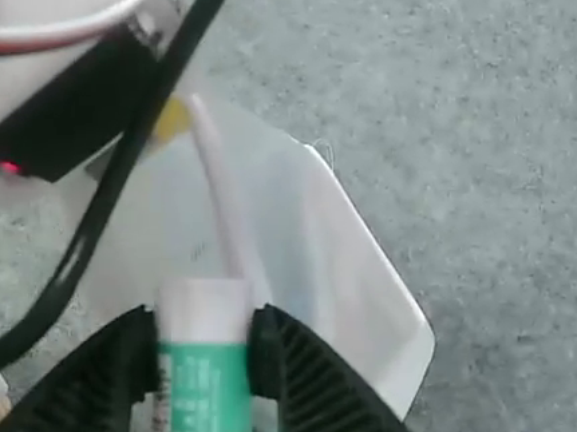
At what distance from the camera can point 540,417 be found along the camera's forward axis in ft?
1.003

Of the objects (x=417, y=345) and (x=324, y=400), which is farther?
(x=417, y=345)

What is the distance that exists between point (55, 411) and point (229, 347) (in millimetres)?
41

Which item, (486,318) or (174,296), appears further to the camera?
(486,318)

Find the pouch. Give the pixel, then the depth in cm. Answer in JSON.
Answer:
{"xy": [313, 256], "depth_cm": 31.6}

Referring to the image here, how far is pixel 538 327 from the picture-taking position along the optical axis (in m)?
0.320

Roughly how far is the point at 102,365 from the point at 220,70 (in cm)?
25.9

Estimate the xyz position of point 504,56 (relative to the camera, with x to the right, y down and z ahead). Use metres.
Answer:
(0.123, -0.091, 0.369)

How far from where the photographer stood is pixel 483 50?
14.53 inches

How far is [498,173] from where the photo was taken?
1.132 ft

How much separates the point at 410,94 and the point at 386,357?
0.149m

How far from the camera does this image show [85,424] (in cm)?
9.4

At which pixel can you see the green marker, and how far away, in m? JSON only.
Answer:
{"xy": [198, 404], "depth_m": 0.121}

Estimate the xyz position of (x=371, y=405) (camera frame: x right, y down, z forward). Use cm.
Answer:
(1.4, 3.2, 10.2)

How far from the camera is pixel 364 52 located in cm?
35.9

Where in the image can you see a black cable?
(153, 121)

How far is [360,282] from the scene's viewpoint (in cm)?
31.5

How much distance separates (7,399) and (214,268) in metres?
0.117

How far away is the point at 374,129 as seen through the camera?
34.4cm

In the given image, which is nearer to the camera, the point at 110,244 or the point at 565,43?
the point at 110,244
